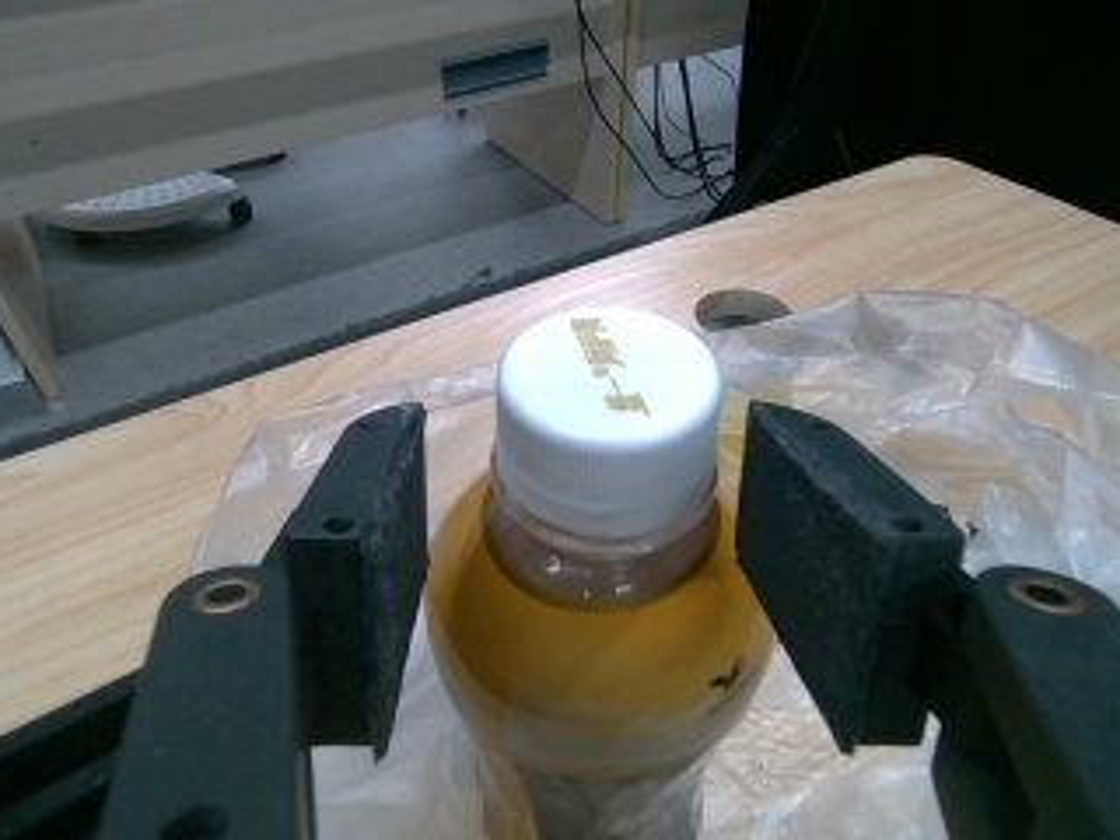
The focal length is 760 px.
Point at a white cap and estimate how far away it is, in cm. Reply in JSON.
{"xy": [610, 376], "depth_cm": 8.2}
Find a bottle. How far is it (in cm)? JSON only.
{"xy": [600, 628], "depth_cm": 8.9}
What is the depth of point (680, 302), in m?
0.402
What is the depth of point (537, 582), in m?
0.090
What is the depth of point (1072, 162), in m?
1.163
